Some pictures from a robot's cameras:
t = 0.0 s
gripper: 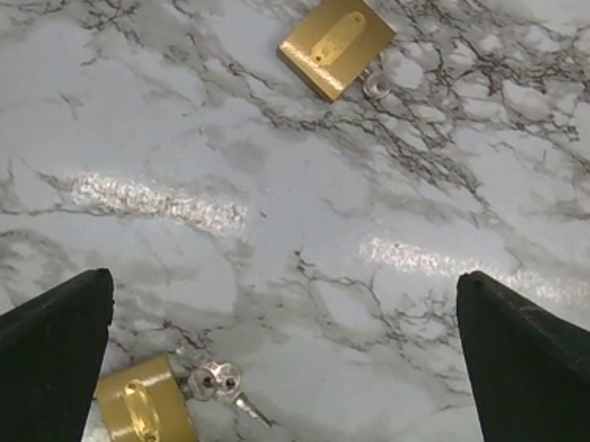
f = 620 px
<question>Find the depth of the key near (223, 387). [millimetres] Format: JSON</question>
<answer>{"value_mm": 381}</answer>
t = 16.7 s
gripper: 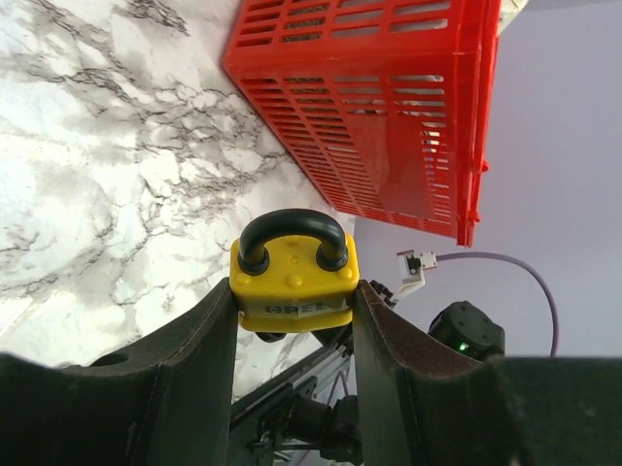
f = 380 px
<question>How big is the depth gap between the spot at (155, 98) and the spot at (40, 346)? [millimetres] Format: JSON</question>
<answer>{"value_mm": 60}</answer>
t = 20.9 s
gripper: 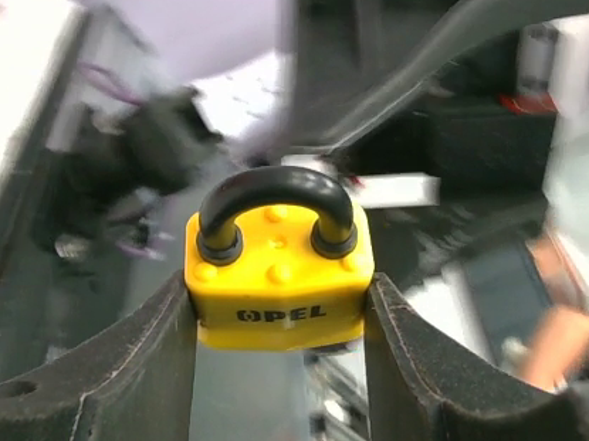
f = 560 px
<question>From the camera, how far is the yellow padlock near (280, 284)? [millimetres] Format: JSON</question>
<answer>{"value_mm": 123}</answer>
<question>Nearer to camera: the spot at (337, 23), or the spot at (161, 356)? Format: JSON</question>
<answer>{"value": "spot at (161, 356)"}</answer>
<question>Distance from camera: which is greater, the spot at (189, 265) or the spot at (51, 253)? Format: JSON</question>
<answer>{"value": "spot at (51, 253)"}</answer>
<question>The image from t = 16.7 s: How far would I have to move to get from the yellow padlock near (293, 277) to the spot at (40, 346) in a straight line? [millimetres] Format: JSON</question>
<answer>{"value_mm": 210}</answer>
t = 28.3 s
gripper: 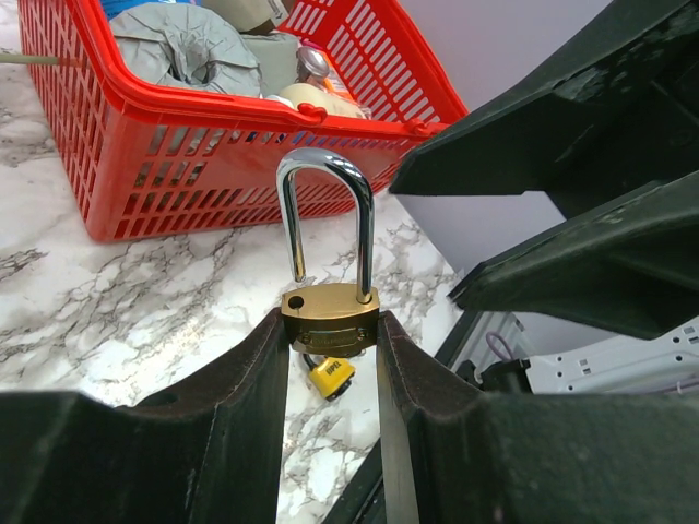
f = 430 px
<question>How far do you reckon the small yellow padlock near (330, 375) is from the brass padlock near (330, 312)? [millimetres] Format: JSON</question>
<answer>{"value_mm": 384}</answer>
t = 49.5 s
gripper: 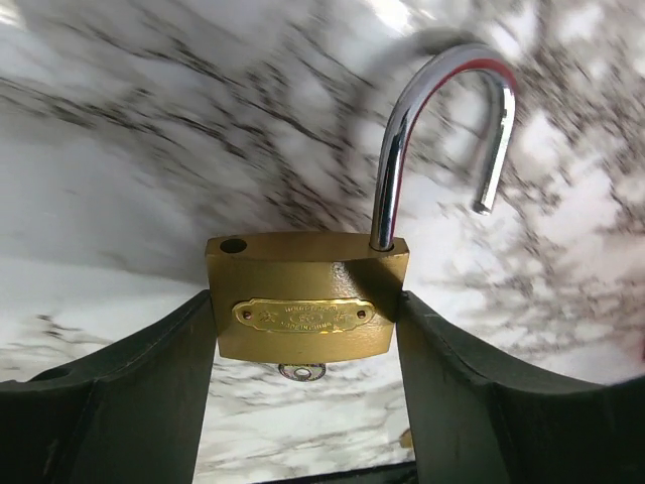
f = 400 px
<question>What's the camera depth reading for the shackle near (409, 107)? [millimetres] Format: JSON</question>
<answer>{"value_mm": 109}</answer>
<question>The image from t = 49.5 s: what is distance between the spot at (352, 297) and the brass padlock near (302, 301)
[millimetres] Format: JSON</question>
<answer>{"value_mm": 17}</answer>
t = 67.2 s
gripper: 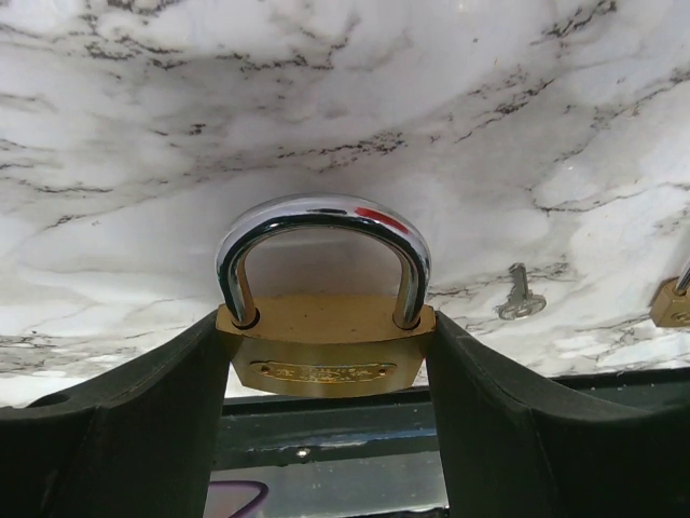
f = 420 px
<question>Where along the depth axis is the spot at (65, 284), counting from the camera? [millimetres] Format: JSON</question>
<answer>{"value_mm": 137}</answer>
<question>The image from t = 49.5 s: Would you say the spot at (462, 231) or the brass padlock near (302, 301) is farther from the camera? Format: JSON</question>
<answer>{"value": "spot at (462, 231)"}</answer>
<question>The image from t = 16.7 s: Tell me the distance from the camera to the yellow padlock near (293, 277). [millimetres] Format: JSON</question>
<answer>{"value_mm": 125}</answer>
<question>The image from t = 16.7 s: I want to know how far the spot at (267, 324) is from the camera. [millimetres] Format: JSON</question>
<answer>{"value_mm": 139}</answer>
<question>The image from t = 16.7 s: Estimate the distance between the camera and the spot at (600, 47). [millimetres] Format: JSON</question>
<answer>{"value_mm": 701}</answer>
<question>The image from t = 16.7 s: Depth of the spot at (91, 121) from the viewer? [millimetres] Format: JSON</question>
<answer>{"value_mm": 253}</answer>
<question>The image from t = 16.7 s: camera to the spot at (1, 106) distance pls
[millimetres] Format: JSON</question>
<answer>{"value_mm": 205}</answer>
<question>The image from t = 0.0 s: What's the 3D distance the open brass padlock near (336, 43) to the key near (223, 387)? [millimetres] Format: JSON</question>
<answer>{"value_mm": 229}</answer>
